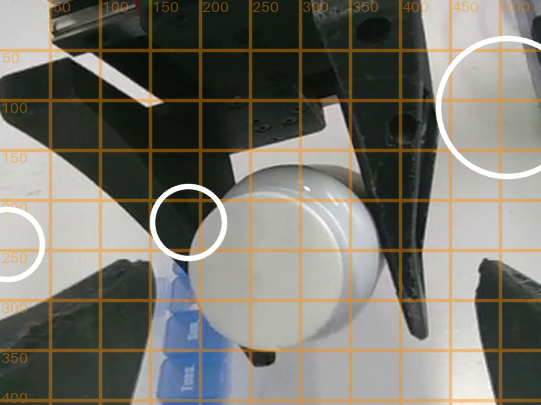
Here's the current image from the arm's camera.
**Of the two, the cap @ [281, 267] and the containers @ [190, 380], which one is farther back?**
The containers.

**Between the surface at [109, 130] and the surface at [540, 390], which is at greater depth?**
The surface at [109, 130].

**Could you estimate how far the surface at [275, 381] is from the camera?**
Approximately 364 mm.

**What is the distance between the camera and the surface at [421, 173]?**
Approximately 161 mm.

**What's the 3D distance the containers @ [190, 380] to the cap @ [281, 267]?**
Approximately 236 mm.

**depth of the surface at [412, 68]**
Approximately 130 mm.

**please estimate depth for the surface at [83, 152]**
Approximately 154 mm.

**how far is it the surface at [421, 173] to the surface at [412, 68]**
Approximately 39 mm.

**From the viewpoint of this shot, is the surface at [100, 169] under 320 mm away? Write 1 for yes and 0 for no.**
1

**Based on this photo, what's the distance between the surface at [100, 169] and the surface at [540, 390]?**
Approximately 117 mm.

